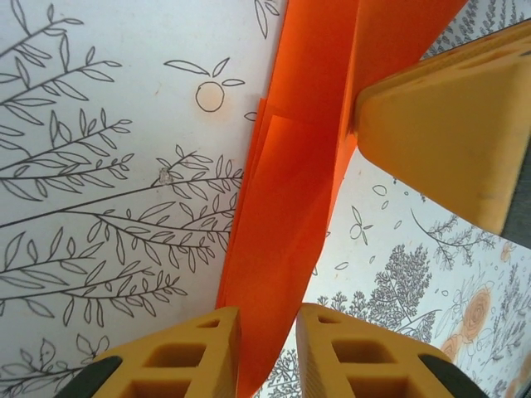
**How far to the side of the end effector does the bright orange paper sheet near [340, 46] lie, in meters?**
0.021 meters to the right

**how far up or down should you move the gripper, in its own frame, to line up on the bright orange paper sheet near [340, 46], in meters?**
0.071 meters up

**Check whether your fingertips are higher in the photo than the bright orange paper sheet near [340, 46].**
no

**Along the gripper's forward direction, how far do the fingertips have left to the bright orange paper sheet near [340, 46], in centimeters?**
3.5 centimeters

